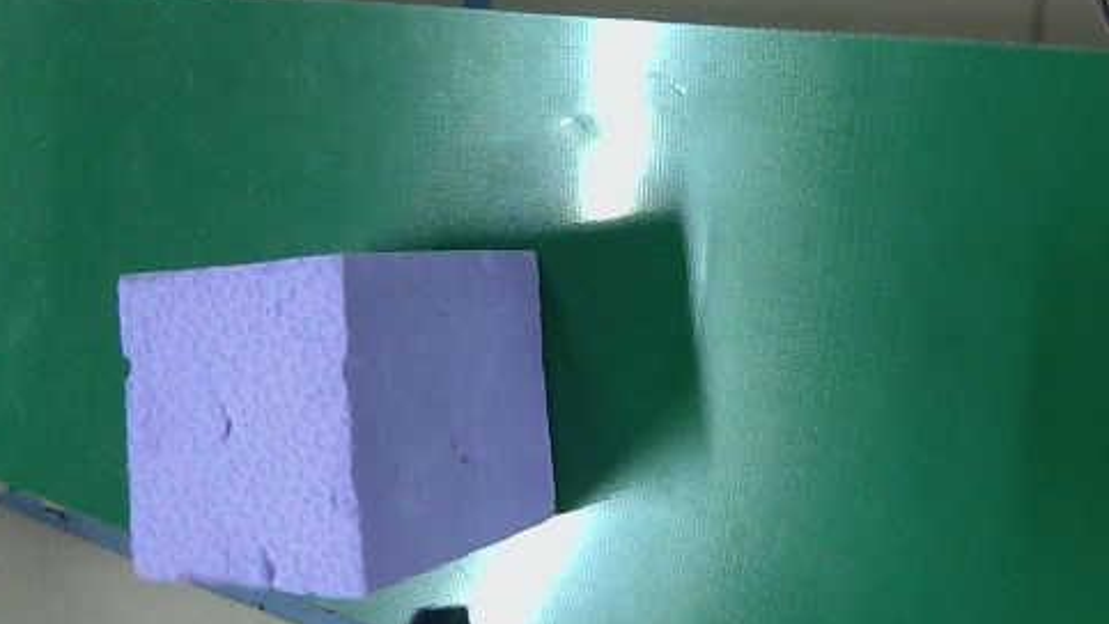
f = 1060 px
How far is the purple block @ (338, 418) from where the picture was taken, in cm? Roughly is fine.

The purple block @ (338, 418) is at a depth of 18 cm.

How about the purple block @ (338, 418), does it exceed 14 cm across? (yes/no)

No

